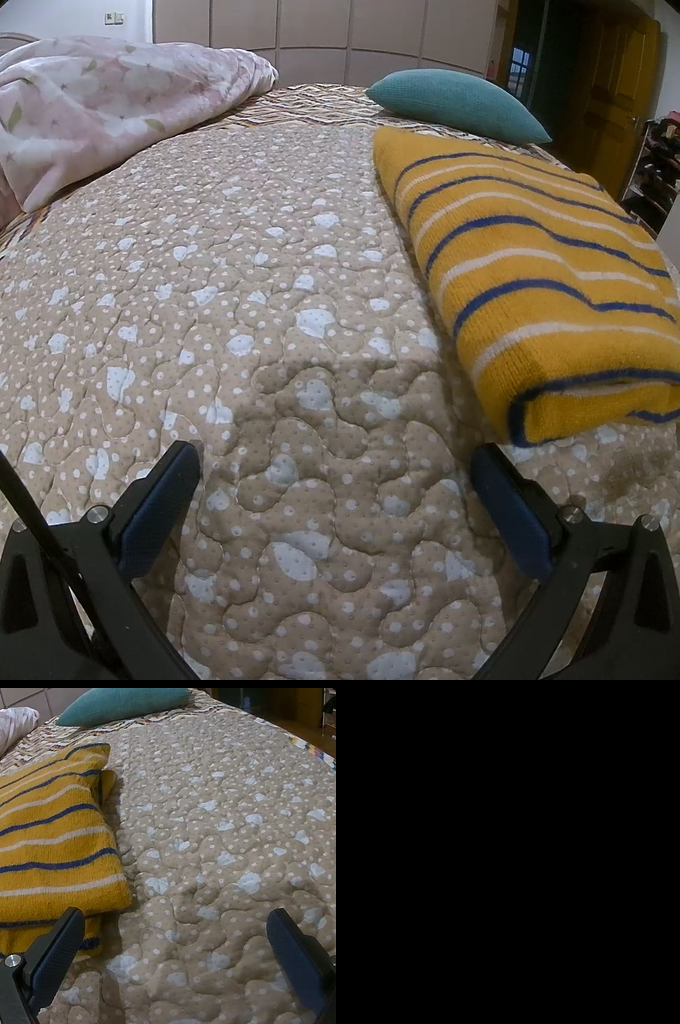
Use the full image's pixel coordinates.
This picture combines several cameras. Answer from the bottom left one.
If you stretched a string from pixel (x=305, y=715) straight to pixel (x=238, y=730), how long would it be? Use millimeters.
~2400 millimeters
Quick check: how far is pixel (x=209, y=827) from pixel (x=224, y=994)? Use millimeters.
~131 millimeters
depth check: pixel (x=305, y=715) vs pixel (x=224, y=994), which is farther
pixel (x=305, y=715)
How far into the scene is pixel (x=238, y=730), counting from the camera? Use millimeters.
~393 millimeters
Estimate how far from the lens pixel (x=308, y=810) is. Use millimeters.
~191 millimeters
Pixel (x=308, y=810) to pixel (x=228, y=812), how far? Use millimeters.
~75 millimeters
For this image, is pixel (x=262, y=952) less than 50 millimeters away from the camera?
no
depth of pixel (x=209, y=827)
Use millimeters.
~198 millimeters
